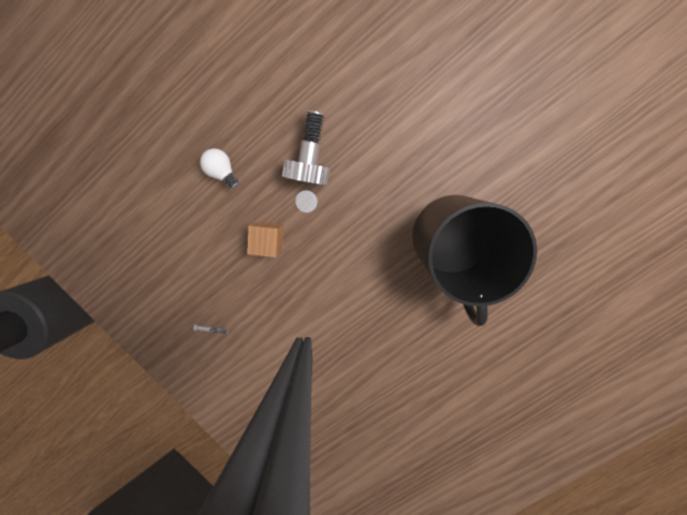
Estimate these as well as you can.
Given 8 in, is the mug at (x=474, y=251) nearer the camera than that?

No.

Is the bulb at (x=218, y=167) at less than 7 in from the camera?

No.

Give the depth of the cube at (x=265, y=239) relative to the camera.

Roughly 15.6 in.

